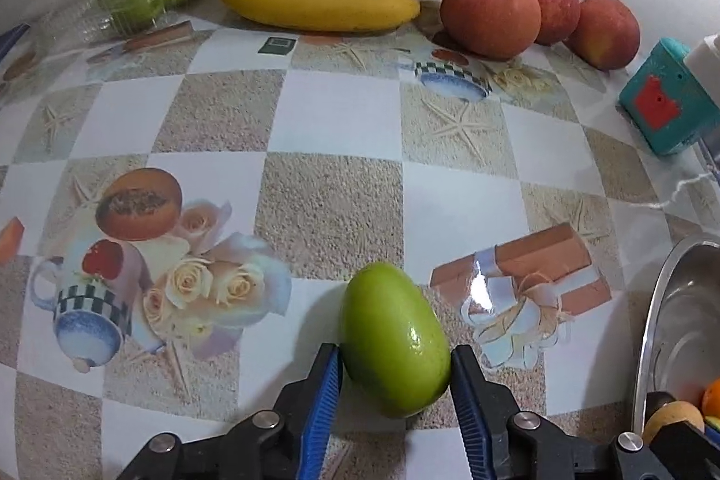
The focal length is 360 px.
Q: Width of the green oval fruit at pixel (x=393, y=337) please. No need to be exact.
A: approximately 3 cm
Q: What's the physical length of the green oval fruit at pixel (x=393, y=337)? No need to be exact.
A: approximately 5 cm
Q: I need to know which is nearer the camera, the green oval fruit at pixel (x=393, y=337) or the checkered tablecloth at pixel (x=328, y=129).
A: the green oval fruit
